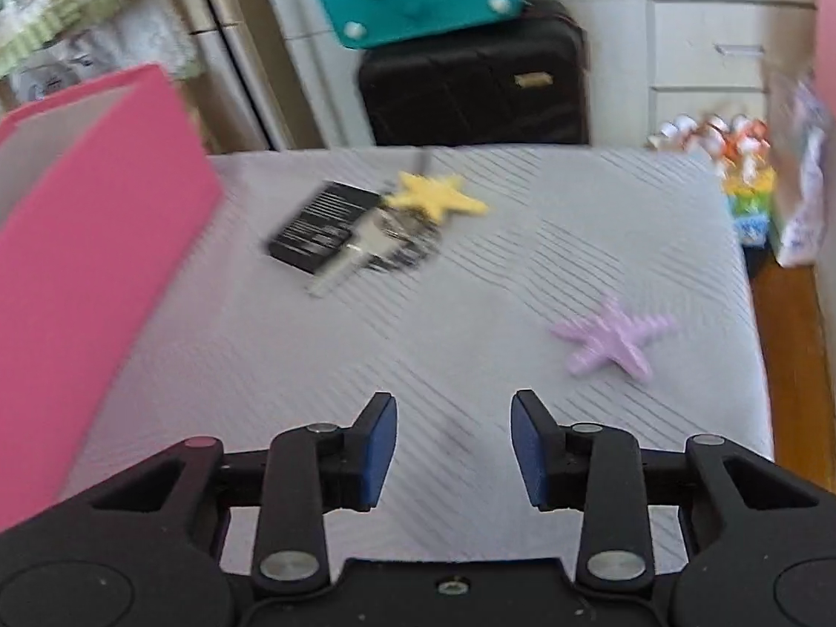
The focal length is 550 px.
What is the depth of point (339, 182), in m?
0.34
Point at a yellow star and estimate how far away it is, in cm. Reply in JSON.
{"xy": [437, 195], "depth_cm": 30.1}
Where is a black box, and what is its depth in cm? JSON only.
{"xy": [322, 228], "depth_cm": 30.6}
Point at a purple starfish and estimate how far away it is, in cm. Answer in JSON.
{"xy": [611, 336], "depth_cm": 22.9}
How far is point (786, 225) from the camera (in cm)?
93.5
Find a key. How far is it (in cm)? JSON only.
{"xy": [348, 266], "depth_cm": 28.9}
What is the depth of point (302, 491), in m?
0.07
